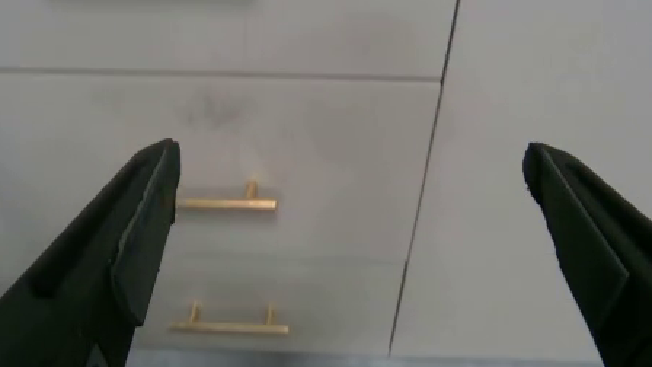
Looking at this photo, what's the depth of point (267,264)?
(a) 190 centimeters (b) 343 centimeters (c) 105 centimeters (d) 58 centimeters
d
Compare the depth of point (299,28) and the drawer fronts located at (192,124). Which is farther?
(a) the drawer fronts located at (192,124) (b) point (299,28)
a
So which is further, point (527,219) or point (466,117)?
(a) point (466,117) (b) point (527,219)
b
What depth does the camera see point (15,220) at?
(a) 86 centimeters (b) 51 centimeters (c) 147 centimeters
b
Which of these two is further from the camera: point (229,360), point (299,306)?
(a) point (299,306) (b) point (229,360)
b
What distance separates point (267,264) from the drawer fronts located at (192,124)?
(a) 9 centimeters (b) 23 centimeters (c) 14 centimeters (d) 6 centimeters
b
